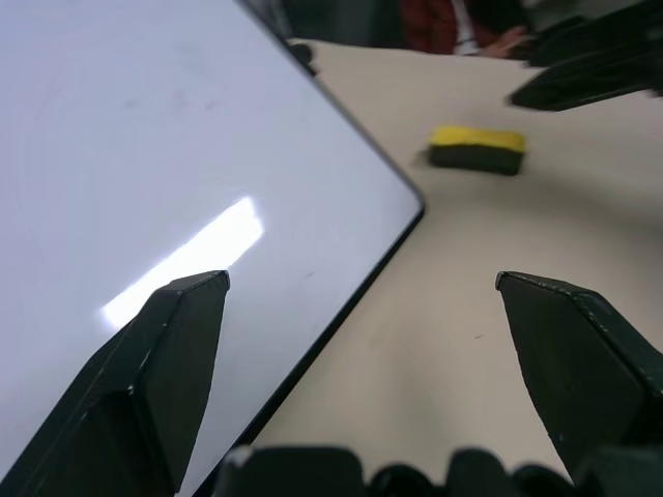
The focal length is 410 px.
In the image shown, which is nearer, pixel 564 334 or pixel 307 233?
pixel 564 334

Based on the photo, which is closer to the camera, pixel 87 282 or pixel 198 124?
pixel 87 282

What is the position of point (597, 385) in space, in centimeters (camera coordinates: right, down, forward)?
(4.4, 2.2, 6.7)

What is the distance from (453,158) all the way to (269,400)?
23.1 centimetres

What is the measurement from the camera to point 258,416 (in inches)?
5.68

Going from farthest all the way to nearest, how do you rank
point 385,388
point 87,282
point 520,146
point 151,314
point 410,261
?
1. point 520,146
2. point 410,261
3. point 385,388
4. point 87,282
5. point 151,314

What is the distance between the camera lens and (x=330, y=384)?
16.7cm

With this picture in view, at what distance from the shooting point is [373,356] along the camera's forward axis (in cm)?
17.9

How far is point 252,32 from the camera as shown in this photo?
23.3cm

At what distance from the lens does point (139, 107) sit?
0.570ft

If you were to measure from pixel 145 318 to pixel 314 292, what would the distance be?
0.113 m

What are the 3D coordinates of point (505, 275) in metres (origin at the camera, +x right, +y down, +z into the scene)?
(0.043, 0.007, 0.103)

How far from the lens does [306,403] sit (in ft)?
0.524

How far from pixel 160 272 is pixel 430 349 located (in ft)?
0.384

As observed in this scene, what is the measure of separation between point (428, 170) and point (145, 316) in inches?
10.66

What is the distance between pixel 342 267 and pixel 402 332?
0.041 metres

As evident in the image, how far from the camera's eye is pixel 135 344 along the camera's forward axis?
6.4cm

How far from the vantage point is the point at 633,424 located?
0.060 metres

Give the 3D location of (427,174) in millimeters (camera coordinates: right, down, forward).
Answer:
(70, -56, 303)

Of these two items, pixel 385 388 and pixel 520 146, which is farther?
pixel 520 146

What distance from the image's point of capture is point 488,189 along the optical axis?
28.3 centimetres

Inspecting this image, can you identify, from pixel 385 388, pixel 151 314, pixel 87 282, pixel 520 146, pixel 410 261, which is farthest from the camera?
pixel 520 146

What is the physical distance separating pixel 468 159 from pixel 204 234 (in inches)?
8.51
